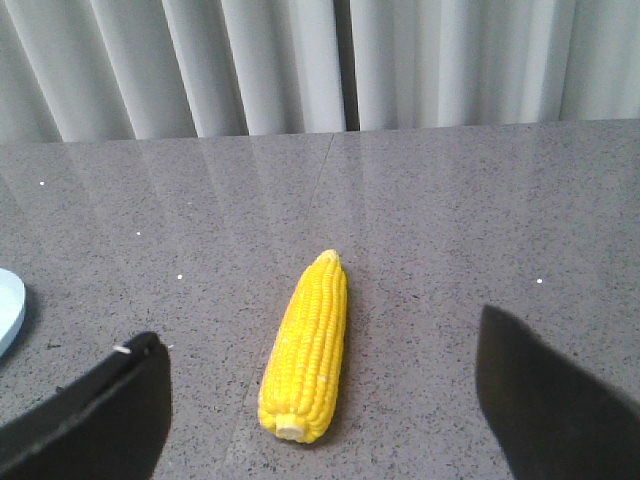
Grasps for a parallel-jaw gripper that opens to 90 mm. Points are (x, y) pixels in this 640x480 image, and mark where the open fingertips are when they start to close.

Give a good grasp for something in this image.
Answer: [[274, 336], [359, 339]]

